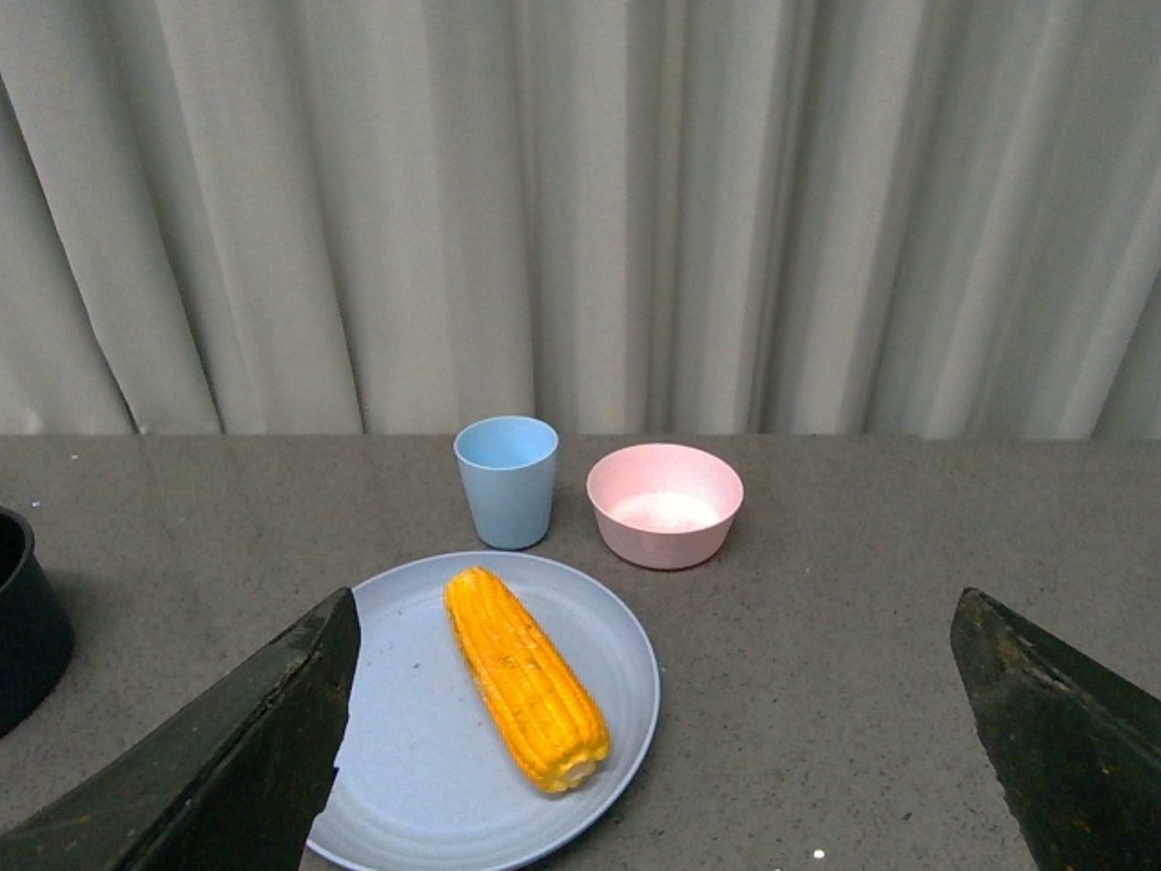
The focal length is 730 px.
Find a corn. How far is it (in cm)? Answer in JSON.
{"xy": [550, 721], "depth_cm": 36.3}
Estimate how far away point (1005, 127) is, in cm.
57.9
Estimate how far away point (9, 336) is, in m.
0.667
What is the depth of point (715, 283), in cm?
66.1
